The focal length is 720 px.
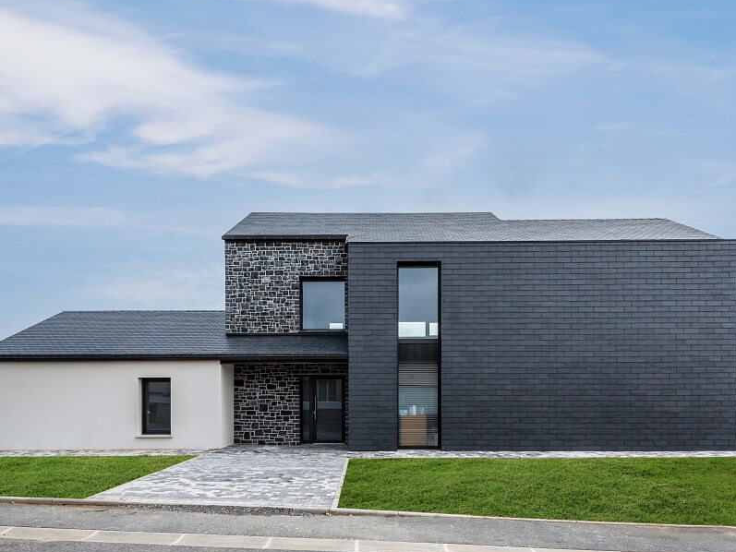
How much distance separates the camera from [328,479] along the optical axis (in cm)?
1390

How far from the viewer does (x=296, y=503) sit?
459 inches

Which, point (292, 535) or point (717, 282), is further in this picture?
point (717, 282)

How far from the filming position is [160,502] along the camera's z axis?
38.4 ft

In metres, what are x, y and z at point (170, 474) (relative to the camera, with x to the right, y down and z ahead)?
(-3.98, 4.00, 14.63)

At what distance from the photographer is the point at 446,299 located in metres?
18.6

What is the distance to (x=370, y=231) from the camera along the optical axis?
21.0m

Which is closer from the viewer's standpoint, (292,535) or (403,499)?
(292,535)

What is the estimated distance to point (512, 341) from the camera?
1834cm

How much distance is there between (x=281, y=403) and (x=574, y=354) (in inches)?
317

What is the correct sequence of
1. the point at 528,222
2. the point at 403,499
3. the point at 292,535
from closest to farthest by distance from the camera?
the point at 292,535 < the point at 403,499 < the point at 528,222

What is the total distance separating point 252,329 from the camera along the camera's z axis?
20802 millimetres

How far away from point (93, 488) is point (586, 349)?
469 inches

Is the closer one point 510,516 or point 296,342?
point 510,516

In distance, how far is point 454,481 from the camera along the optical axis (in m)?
13.1

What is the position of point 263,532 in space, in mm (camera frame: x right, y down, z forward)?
(-1458, 3584, 10108)

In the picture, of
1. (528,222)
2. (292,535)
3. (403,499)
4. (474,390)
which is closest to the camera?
(292,535)

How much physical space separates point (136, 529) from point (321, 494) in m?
3.29

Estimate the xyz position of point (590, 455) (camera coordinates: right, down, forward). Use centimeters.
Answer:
(531, 428, 1714)

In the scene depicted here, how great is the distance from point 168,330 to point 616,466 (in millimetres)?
13115

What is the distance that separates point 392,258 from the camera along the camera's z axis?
735 inches

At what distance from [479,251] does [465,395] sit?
3696 millimetres

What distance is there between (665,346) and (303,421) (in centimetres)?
983
